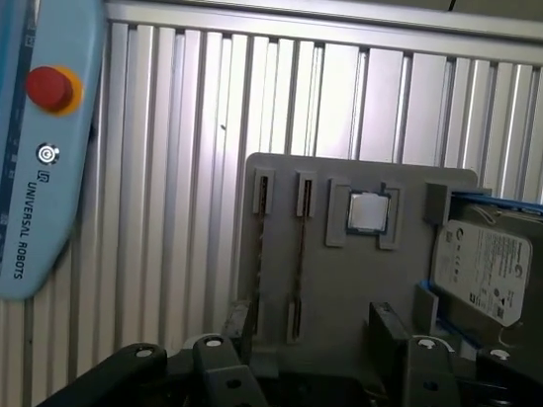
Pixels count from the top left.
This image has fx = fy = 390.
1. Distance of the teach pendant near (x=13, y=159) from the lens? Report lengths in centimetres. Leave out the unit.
30.8
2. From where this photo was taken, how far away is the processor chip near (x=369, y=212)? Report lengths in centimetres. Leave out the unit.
33.2
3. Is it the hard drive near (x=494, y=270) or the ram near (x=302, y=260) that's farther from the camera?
ram
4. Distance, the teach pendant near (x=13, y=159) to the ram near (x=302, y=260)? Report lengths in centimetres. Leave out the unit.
24.6
